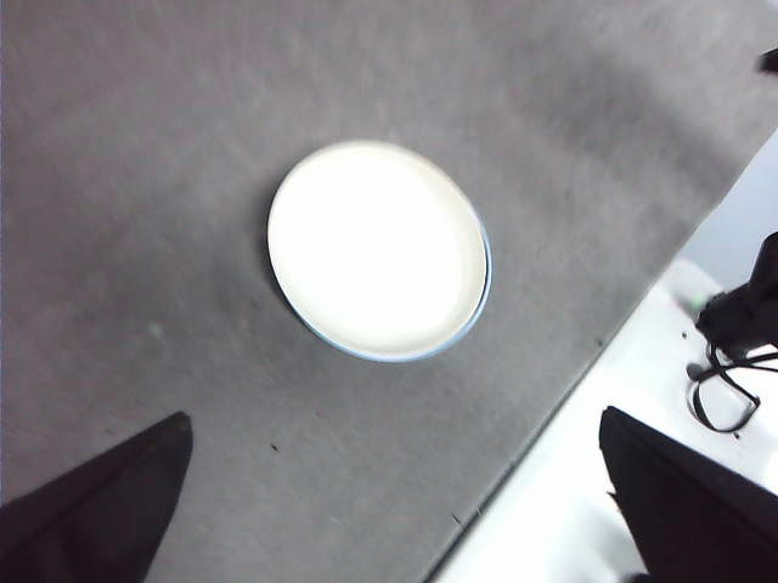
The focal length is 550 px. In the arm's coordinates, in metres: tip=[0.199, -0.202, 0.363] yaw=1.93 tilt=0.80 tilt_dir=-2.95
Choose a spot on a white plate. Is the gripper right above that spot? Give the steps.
White plate: at (376, 249)
Spot straight below the gripper: (324, 512)
Error right in the picture: about 0.034 m
Error up in the picture: about 0.228 m
Picture right, in the arm's axes = (cos(yaw), sin(yaw)) = (cos(1.93), sin(1.93)) = (-0.352, 0.936)
Picture up, in the arm's axes = (-sin(yaw), cos(yaw)) = (-0.936, -0.352)
Move = error right * picture right + error up * picture up = 0.034 * (-0.352, 0.936) + 0.228 * (-0.936, -0.352) = (-0.225, -0.048) m
New position = tip + move = (0.199, -0.202) + (-0.225, -0.048) = (-0.026, -0.250) m
Distance to move = sqrt((-0.225)^2 + (-0.048)^2) = 0.230 m
Lined up (within 0.02 m)? 0.230 >= 0.02, so no
